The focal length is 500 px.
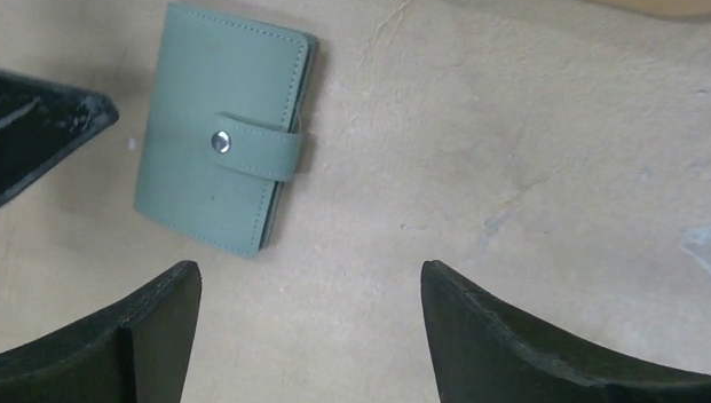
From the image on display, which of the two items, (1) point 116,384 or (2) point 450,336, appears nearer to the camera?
(1) point 116,384

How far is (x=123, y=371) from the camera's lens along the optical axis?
0.085 metres

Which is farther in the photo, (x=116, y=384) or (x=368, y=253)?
(x=368, y=253)

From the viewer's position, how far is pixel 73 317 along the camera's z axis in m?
0.292

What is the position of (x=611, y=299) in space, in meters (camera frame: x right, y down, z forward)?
(0.099, 0.038, 0.199)

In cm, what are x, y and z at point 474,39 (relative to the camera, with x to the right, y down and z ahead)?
(4.6, -6.4, 20.2)

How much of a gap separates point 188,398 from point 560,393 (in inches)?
9.94

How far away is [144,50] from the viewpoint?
0.819 ft

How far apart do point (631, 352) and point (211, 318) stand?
19.4cm

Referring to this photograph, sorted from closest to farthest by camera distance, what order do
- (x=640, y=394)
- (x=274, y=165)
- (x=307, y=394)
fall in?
(x=640, y=394), (x=274, y=165), (x=307, y=394)

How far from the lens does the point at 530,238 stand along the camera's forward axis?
205mm

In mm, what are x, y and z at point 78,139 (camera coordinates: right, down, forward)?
(-120, -27, 206)

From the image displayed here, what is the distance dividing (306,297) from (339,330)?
0.022 m

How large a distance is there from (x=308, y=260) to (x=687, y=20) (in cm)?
17.2

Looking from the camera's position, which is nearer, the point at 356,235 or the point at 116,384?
the point at 116,384

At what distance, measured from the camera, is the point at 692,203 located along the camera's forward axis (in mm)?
187

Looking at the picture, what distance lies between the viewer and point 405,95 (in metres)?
0.213

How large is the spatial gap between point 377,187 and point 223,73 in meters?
0.085

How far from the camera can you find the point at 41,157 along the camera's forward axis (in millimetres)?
194

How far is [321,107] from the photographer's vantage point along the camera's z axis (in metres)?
0.225

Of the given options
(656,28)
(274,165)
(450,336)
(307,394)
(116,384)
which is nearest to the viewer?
(116,384)

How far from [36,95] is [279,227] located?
11.8 centimetres

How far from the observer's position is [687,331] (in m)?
0.192
